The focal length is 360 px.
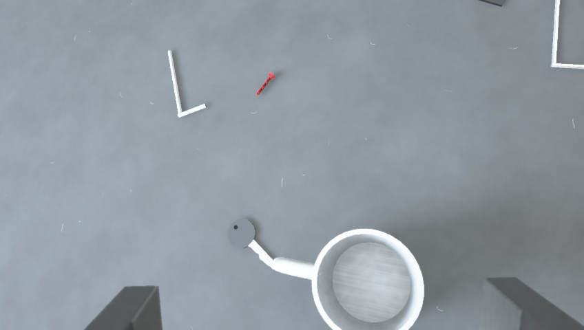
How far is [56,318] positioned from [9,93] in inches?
11.59

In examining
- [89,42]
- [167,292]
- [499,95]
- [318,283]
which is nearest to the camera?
[318,283]

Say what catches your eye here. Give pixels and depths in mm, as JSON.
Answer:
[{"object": "mug", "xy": [363, 282], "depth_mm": 285}, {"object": "bolt", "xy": [266, 82], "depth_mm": 359}, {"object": "hex key", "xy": [556, 42], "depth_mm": 301}]

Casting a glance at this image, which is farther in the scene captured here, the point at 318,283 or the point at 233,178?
the point at 233,178

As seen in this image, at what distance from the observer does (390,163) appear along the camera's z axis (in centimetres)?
31.0

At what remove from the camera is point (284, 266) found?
0.242m

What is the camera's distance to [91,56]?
436 millimetres

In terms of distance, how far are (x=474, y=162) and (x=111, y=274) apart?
0.347 metres

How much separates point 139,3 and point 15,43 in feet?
0.622

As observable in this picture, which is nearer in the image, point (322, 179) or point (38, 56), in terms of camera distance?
point (322, 179)

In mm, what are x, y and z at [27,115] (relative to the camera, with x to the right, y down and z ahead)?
(-322, -61, 435)

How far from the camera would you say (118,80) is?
41.4cm

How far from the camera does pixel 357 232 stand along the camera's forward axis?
0.226 metres

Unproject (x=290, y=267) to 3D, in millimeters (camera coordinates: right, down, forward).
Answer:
(-1, 69, 239)

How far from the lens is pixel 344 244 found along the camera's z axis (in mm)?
259

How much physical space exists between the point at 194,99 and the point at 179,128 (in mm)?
35

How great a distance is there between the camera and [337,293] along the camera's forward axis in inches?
11.30

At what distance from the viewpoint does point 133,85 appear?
407 mm
